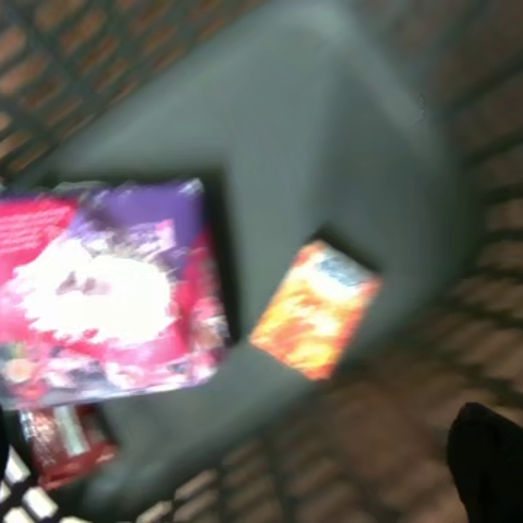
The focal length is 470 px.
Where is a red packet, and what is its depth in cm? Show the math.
Pixel: (66, 436)
Endpoints: (32, 451), (101, 430)
Size in pixels = sqrt((101 - 32)**2 + (451 - 430)**2) = 72 px
Real size ~ 4.5 cm
Depth = focal length * real size / size in pixels = 470 * 4.5 / 72 = 29.4 cm
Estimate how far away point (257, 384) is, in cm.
31.5
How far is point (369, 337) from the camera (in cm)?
30.8
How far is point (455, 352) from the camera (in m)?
0.247
